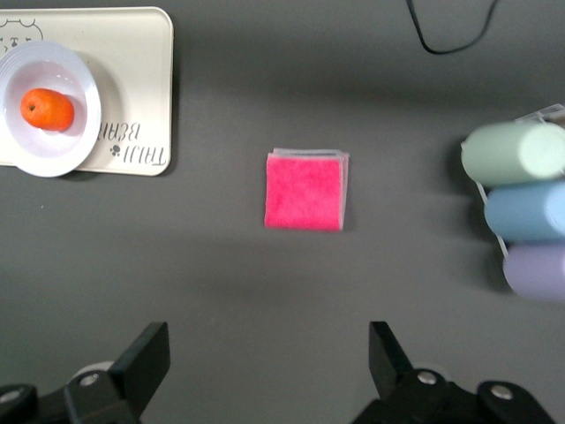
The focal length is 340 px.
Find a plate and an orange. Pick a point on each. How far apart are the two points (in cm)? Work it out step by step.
Plate: at (22, 149), depth ≈ 58.8 cm
Orange: at (47, 109), depth ≈ 54.0 cm
Gap in the image plane ≈ 9.4 cm
Depth gap = 58.8 - 54.0 = 4.8 cm
Distance = √(gap in the image plane² + depth gap²) = √(9.4² + 4.8²) = 10.6 cm
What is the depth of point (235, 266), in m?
0.57
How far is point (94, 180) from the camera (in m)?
0.60
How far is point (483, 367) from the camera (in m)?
0.52
